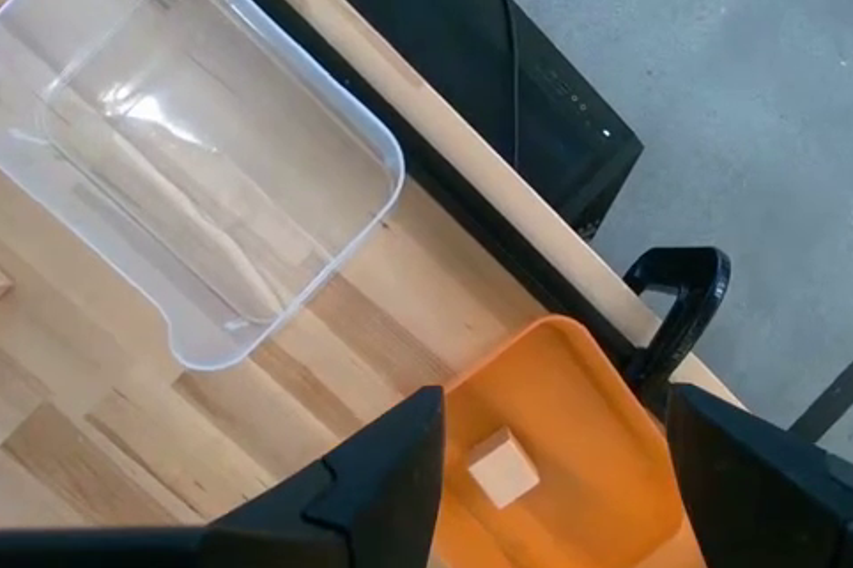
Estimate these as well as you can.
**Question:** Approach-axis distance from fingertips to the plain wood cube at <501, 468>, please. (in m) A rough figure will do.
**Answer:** Still 0.19m.

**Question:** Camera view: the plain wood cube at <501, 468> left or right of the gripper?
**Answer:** Left for the plain wood cube at <501, 468>.

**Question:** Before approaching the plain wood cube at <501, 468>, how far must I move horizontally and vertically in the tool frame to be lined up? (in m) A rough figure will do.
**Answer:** It's 0.01m left and 0.15m down in the gripper's frame.

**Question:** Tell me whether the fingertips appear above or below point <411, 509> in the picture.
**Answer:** In the picture, the fingertips are above point <411, 509>.

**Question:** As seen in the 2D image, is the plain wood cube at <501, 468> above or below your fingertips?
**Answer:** In the 2D image, the plain wood cube at <501, 468> is below the fingertips.

